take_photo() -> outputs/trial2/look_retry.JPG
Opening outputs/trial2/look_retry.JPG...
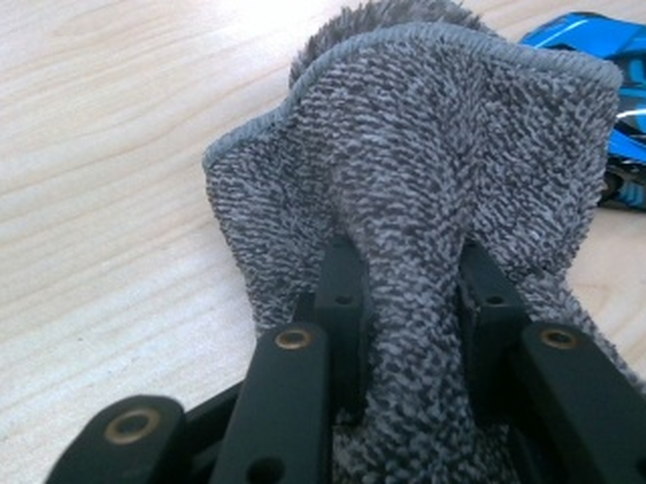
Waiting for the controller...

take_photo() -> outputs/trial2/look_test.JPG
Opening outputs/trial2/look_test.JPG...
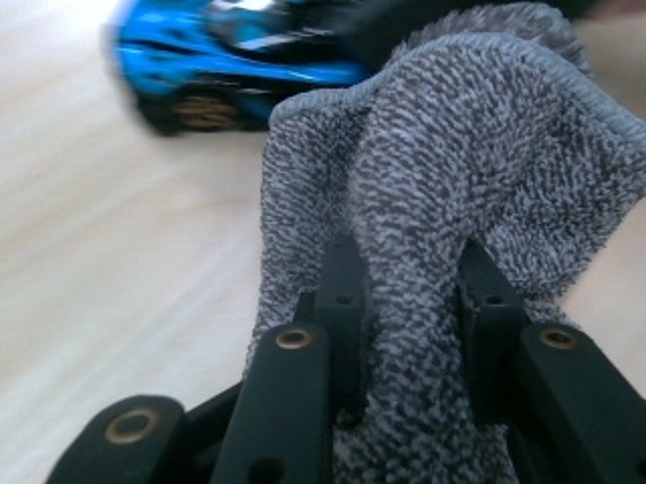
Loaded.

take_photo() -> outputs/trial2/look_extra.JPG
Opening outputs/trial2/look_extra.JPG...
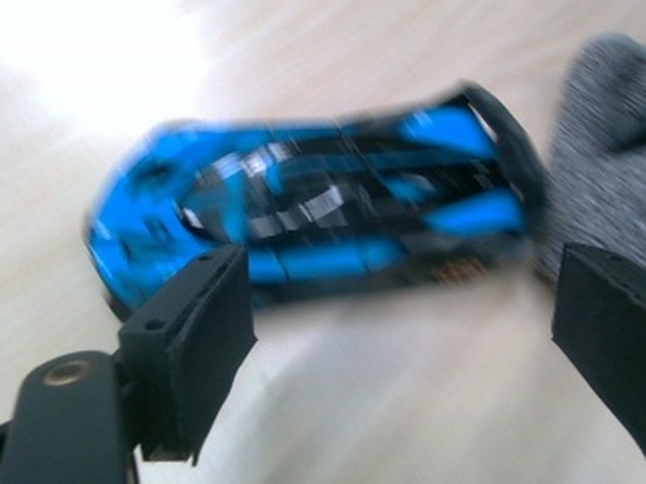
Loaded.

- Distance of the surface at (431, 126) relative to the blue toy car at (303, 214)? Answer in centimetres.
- About 5.8 cm.
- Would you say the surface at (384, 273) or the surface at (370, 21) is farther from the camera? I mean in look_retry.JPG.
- The surface at (370, 21).
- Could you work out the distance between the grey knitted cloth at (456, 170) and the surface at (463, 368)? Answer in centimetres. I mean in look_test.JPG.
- About 3.4 cm.
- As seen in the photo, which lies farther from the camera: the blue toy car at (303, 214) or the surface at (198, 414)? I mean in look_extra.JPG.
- The blue toy car at (303, 214).
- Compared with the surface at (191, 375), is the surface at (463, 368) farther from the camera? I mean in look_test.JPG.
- No.
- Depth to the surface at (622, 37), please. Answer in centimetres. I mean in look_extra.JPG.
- About 17.7 cm.
